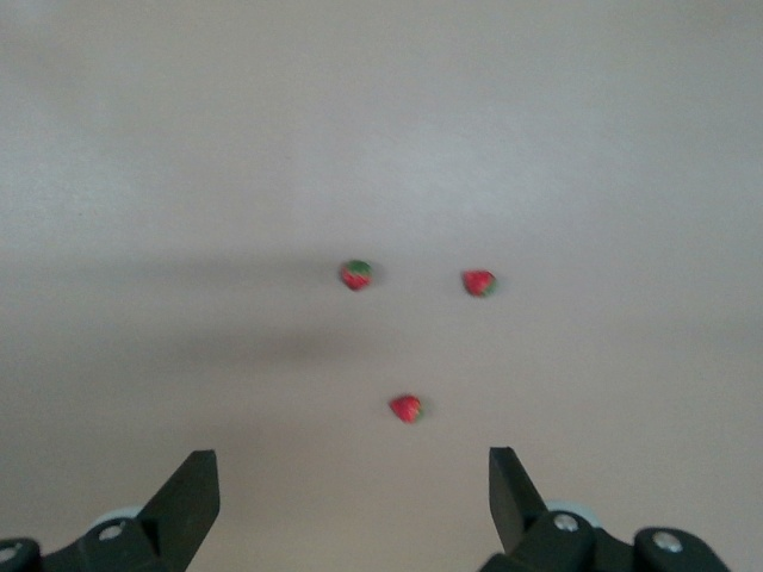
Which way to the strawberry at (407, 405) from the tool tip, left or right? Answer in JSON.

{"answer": "right"}

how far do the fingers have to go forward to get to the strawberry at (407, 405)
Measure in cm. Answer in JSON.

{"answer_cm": 37.5}

